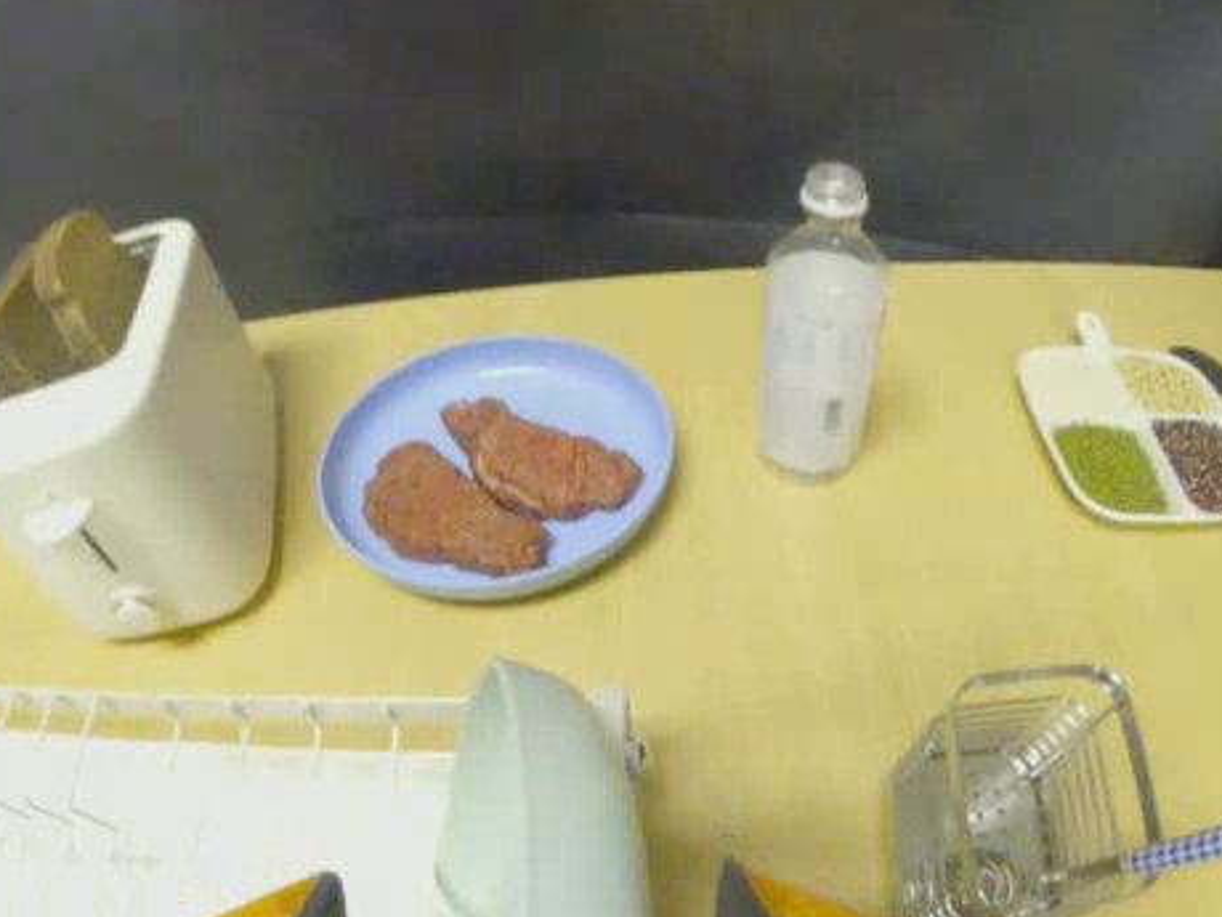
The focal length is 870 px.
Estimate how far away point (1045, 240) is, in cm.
64.8
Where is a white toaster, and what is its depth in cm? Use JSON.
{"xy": [110, 469], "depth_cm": 36.8}
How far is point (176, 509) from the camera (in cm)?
40.5
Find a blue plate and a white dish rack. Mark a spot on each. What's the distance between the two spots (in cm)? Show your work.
Blue plate: pixel (559, 381), depth ≈ 54.8 cm
White dish rack: pixel (62, 819), depth ≈ 39.7 cm
Difference in the image plane ≈ 39.5 cm
Depth difference = 54.8 - 39.7 = 15.1 cm
Distance = √(difference in the image plane² + depth difference²) = √(39.5² + 15.1²) = 42.3 cm
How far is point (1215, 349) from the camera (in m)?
0.514
